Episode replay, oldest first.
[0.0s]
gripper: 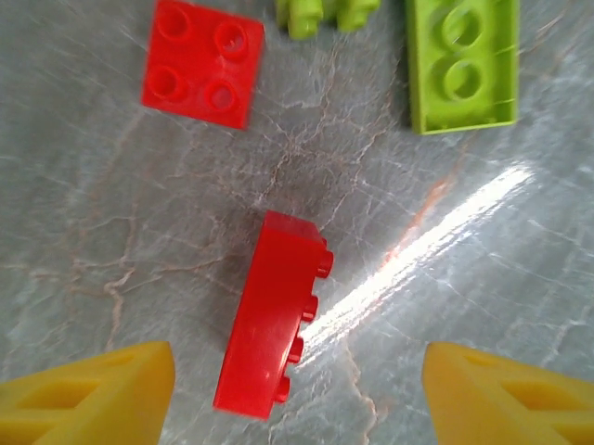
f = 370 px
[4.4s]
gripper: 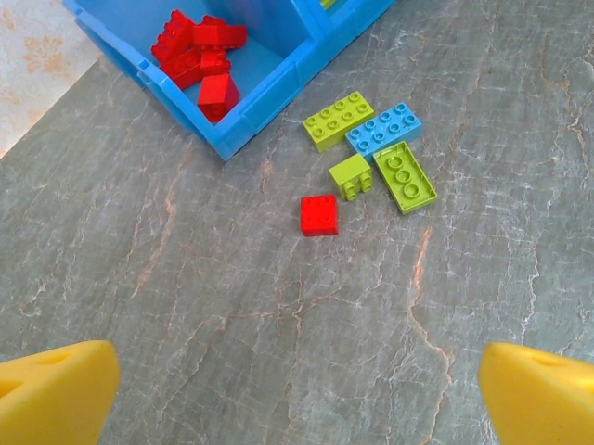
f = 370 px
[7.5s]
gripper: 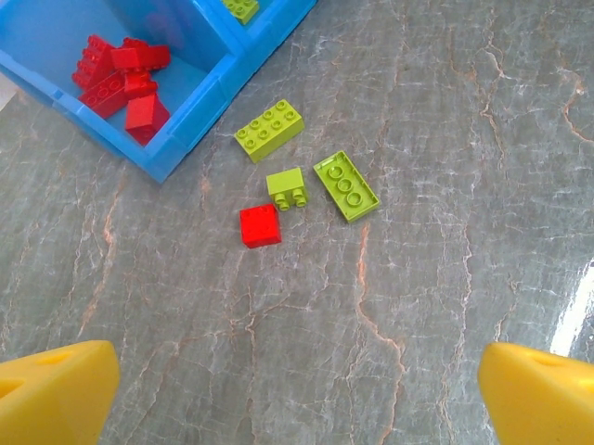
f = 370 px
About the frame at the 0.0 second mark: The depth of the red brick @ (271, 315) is 0.113 m.
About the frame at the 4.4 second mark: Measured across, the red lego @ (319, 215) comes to 0.034 m.
